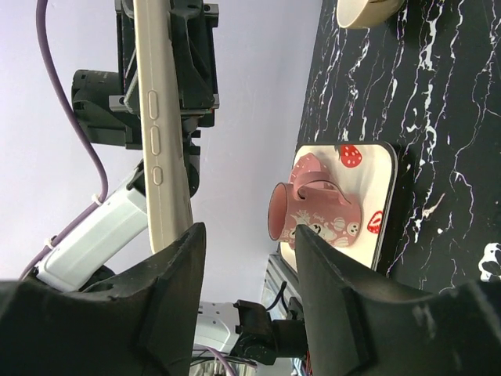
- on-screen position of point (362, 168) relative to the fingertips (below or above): above
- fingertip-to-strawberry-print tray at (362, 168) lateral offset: right 16.7 cm
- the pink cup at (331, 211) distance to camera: 42.8 cm
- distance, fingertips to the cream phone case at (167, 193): 4.6 cm
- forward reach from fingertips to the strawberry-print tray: 24.0 cm
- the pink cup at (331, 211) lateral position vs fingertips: right 11.1 cm
